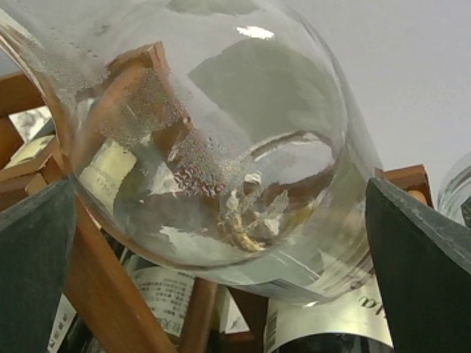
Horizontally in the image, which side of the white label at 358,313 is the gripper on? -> left
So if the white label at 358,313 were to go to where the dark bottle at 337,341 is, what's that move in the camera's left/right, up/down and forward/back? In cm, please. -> left: 1.2 cm / down: 0.9 cm / back: 0.9 cm
